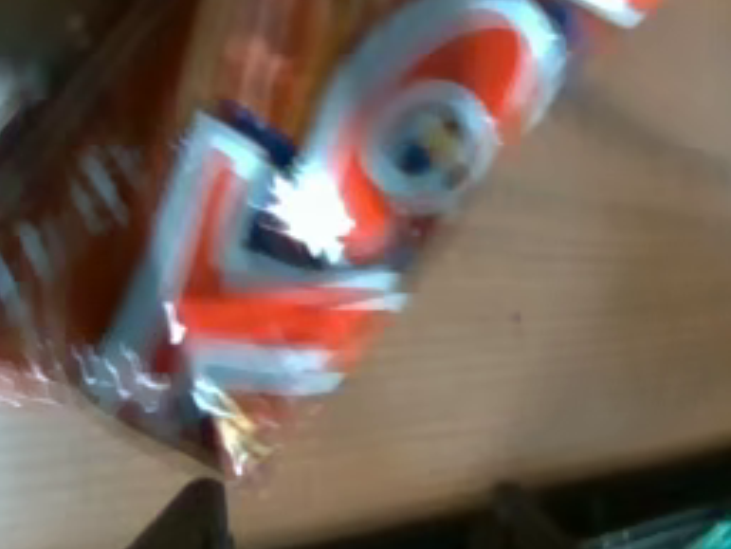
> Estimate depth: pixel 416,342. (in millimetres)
About 193 millimetres.
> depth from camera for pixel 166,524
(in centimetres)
About 8.3 centimetres.
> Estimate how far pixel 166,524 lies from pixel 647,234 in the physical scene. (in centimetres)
About 14.6 centimetres.
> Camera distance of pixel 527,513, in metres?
About 0.085 metres.
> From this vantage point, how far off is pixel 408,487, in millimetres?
About 249 millimetres.
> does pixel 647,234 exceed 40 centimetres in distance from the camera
No.
